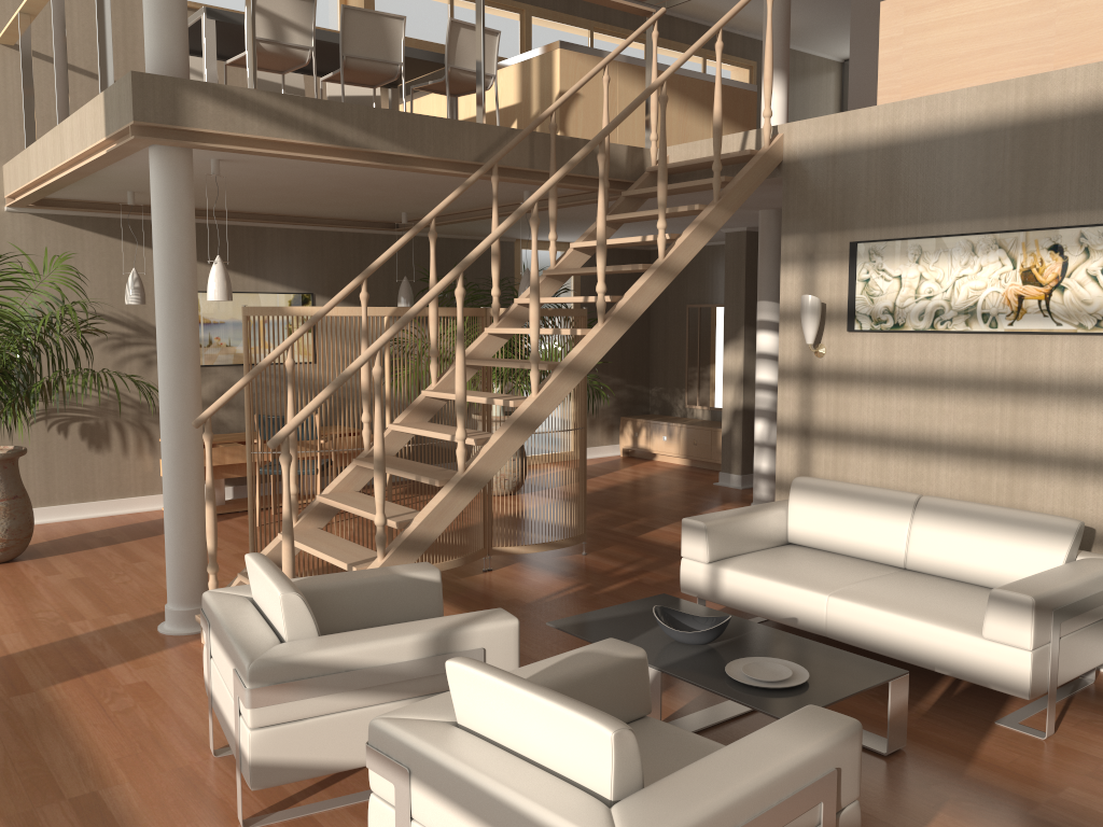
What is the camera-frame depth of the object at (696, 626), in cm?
378.5
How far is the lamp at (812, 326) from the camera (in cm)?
536.8
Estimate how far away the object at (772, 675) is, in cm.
342.3
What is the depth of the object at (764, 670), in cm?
342.3
